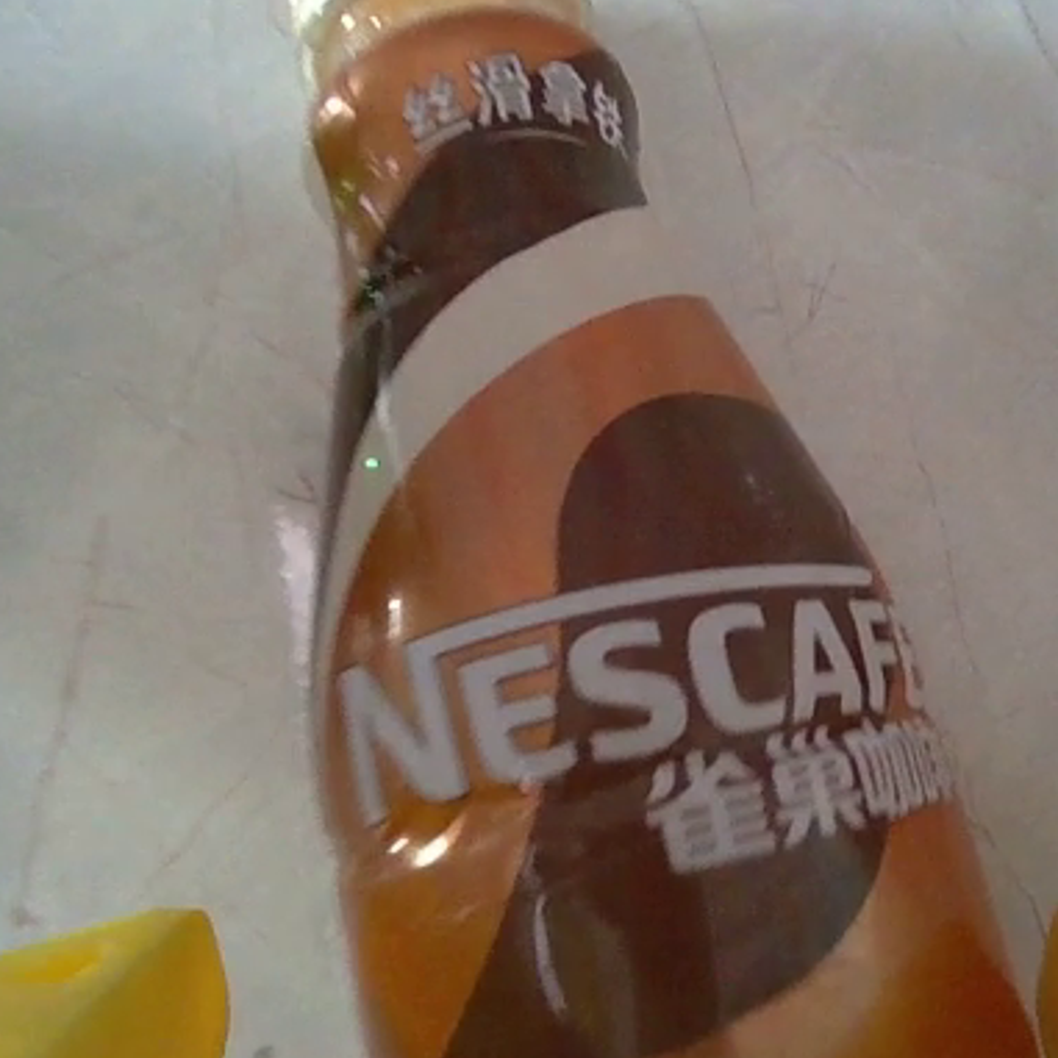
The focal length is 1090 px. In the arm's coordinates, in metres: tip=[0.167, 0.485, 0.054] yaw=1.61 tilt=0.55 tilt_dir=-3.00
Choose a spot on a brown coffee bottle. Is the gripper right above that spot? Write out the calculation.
Brown coffee bottle: pixel (628, 692)
Spot straight below the gripper: (629, 965)
Gap right in the picture ≈ 0.001 m
Gap up in the picture ≈ 0.023 m
Picture right, in the arm's axes = (cos(yaw), sin(yaw)) = (cos(1.61), sin(1.61)) = (-0.039, 0.999)
Picture up, in the arm's axes = (-sin(yaw), cos(yaw)) = (-0.999, -0.039)
Move = gap right × picture right + gap up × picture up = 0.001 × (-0.039, 0.999) + 0.023 × (-0.999, -0.039) = (-0.023, 0.000) m
New position = tip + move = (0.167, 0.485) + (-0.023, 0.000) = (0.144, 0.485) m
Distance to move = √((-0.023)² + 0.000²) = 0.023 m
Lined up (within 0.02 m)? 0.023 ≥ 0.02, so no
